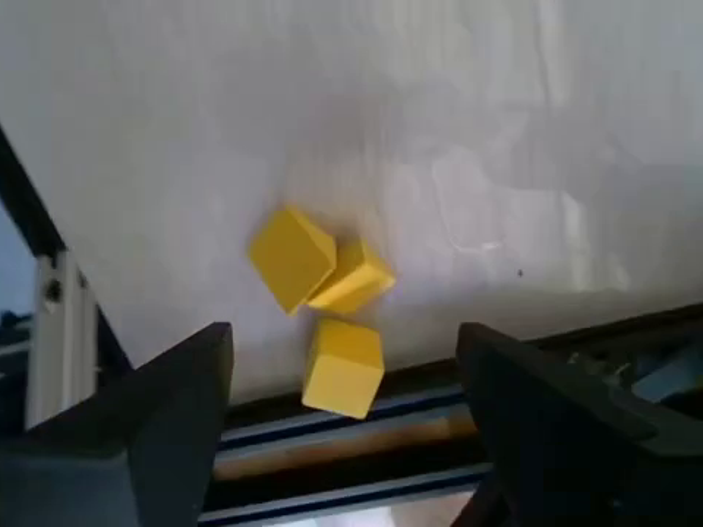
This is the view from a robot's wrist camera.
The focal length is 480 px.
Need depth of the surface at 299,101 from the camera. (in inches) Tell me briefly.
The range from the camera to the surface at 299,101 is 7.7 in.
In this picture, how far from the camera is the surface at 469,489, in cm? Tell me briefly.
The z-distance from the camera to the surface at 469,489 is 26.8 cm.
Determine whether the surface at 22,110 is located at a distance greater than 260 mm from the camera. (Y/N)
N
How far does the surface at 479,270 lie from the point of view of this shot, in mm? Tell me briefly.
In camera coordinates, the surface at 479,270 has a depth of 230 mm.
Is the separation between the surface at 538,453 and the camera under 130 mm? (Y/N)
Y
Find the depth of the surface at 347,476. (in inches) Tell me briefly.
In camera coordinates, the surface at 347,476 has a depth of 10.7 in.
